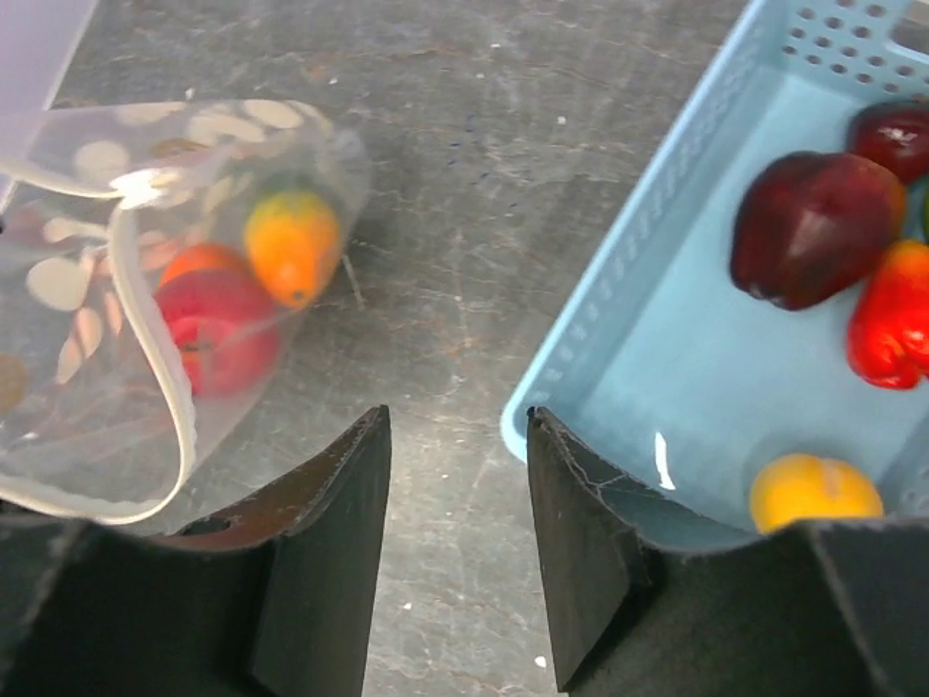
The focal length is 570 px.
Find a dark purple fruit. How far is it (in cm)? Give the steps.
Position in the image: (812, 224)
Endpoints: (786, 308), (844, 153)
Apparent size = sqrt((844 - 786)**2 + (308 - 153)**2) = 165 px
Actual size ~ 8.1 cm
Distance from the camera = focal length * actual size / apparent size = 570 * 8.1 / 165 = 28.0 cm
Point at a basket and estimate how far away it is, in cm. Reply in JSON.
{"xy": [610, 311], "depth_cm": 35.3}
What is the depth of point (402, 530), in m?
0.405
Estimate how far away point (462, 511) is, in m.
0.394
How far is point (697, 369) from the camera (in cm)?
35.5
